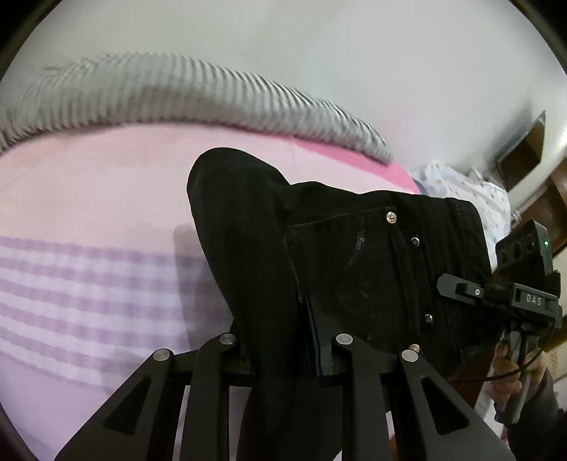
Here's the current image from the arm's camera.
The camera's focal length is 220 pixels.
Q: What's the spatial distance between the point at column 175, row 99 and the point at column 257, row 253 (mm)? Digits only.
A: 304
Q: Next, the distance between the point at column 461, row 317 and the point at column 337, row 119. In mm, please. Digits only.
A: 445
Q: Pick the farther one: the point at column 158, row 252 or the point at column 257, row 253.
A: point at column 158, row 252
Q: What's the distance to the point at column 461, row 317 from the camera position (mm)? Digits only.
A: 129
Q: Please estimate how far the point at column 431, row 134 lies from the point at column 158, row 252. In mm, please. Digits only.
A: 958
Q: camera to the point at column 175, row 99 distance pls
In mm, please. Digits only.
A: 252
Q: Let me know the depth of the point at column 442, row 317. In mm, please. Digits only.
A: 131
